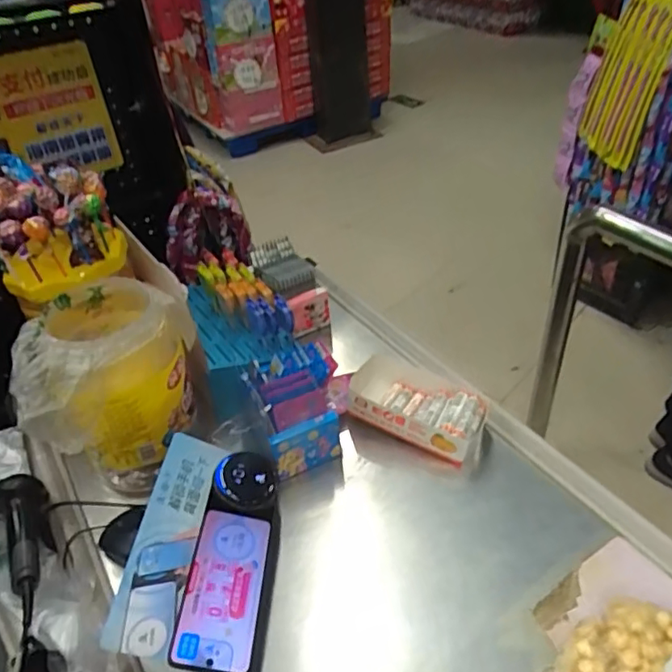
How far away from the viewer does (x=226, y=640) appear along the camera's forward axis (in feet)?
1.720

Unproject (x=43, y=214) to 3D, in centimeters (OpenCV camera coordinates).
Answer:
(-35.2, -14.6, 69.8)

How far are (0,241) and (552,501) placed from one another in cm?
71.3

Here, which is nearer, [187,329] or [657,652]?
[657,652]

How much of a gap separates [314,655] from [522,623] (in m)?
0.206

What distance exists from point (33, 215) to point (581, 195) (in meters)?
1.689

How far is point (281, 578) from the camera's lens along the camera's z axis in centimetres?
62.3

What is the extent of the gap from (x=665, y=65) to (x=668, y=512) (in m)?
1.172

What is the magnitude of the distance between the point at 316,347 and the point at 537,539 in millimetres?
355

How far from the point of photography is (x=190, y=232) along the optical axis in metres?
0.997

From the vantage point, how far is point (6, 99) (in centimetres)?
96.7

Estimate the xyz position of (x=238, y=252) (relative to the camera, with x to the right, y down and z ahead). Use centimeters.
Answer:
(-17.1, -14.7, 101.9)

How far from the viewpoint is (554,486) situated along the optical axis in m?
0.683

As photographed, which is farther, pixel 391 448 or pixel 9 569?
pixel 391 448

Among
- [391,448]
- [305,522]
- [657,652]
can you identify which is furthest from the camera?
[391,448]

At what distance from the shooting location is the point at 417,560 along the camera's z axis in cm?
62.7

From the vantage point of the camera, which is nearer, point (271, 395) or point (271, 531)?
point (271, 531)

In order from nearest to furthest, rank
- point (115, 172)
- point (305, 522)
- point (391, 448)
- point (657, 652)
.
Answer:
point (657, 652)
point (305, 522)
point (391, 448)
point (115, 172)

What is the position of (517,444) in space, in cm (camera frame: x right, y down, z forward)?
(22.8, 13.6, 73.0)

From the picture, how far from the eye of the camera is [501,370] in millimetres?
2068

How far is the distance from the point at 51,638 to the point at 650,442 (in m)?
1.661

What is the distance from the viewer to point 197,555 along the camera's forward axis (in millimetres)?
579

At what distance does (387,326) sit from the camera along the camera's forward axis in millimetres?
966
